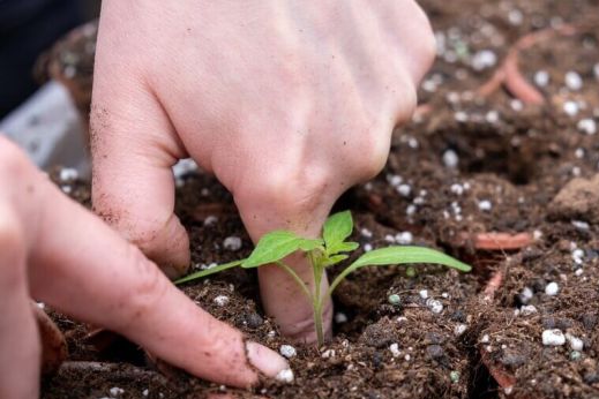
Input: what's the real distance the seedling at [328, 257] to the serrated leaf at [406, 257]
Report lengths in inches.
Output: 0.8
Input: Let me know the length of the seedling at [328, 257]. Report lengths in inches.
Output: 2.8
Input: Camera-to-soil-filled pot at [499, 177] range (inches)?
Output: 16.3
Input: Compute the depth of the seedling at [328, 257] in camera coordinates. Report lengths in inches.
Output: 12.2
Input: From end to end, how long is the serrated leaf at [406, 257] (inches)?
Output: 1.1
